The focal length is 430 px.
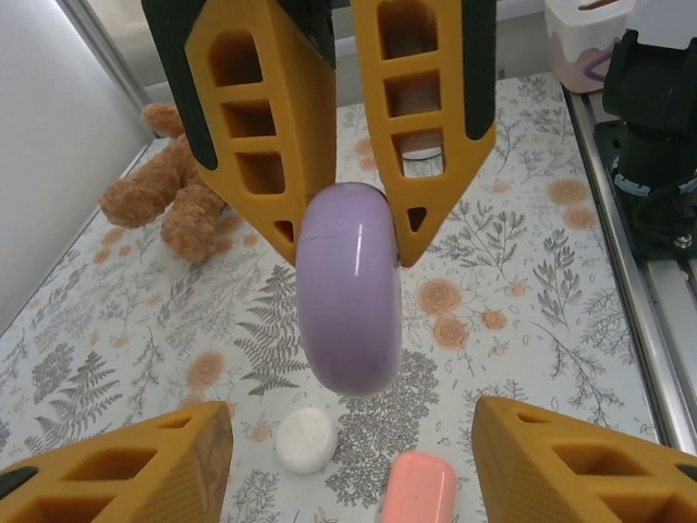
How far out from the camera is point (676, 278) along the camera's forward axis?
0.347m

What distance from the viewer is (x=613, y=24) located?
469 mm

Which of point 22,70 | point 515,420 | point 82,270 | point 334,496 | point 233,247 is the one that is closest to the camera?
point 515,420

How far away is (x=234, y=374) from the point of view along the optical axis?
0.408 m

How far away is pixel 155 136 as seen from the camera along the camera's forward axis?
0.865 metres

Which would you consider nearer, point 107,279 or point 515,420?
point 515,420

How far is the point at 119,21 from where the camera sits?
761 mm

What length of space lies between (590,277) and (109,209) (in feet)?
1.662

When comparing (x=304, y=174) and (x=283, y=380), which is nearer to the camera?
(x=304, y=174)

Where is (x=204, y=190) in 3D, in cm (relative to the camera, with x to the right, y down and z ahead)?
(-17.8, -9.1, 54.6)

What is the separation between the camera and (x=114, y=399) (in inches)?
16.94

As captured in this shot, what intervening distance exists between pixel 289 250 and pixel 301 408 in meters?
0.291

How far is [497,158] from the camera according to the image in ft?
1.662

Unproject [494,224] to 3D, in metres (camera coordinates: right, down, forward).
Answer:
(0.155, -0.038, 0.439)

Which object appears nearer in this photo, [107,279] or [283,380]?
[283,380]

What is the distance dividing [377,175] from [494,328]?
264 mm

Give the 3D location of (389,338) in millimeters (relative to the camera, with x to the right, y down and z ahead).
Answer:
(9, 15, 85)

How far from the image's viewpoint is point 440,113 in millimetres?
86

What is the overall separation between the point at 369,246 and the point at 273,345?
35.1cm

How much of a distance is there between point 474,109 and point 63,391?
0.523 meters

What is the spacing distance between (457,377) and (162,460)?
30.9cm

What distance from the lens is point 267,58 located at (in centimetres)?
8.6

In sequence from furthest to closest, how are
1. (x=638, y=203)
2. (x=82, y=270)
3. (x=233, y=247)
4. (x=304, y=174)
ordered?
(x=82, y=270) → (x=233, y=247) → (x=638, y=203) → (x=304, y=174)
